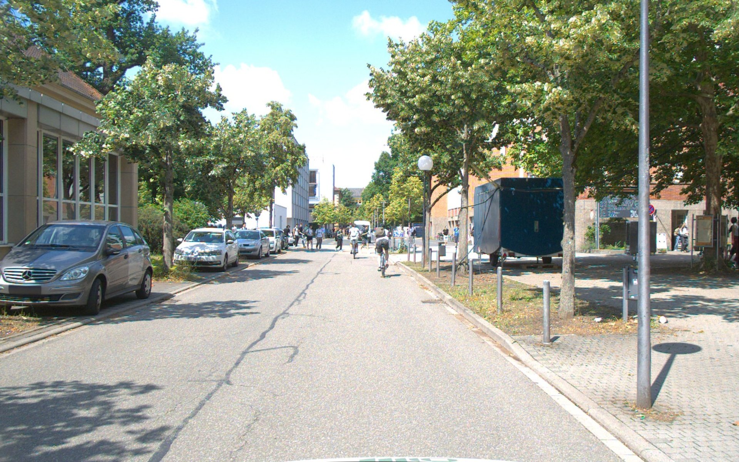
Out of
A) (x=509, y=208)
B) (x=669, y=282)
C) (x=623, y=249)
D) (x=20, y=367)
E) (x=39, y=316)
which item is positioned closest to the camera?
(x=20, y=367)

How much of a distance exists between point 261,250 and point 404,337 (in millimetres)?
22763

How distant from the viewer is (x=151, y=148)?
16.9 m

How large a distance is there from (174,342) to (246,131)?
19634 mm

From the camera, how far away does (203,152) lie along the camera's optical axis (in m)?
26.2

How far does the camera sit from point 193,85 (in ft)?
59.3

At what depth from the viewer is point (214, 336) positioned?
8817 mm

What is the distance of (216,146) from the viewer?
2594cm

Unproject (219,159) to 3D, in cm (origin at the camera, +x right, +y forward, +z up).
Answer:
(-645, 2575, 268)

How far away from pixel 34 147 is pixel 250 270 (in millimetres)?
8892

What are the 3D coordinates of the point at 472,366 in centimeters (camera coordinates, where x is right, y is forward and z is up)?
(108, 695, -149)

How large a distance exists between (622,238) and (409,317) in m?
31.5

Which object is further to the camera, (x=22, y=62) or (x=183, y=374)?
(x=22, y=62)

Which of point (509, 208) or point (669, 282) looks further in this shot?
point (509, 208)

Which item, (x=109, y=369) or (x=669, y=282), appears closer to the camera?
(x=109, y=369)

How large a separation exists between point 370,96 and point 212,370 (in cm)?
1308

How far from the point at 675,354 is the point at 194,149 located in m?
21.9

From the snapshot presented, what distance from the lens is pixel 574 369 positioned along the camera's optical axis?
6.69m

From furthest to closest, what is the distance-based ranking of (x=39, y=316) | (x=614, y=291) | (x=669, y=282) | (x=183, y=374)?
(x=669, y=282) > (x=614, y=291) > (x=39, y=316) > (x=183, y=374)

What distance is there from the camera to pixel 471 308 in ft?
37.5

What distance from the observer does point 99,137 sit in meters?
16.7

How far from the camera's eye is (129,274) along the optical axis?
12410 millimetres

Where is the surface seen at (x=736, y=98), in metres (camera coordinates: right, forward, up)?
(8.30, 14.29, 2.82)
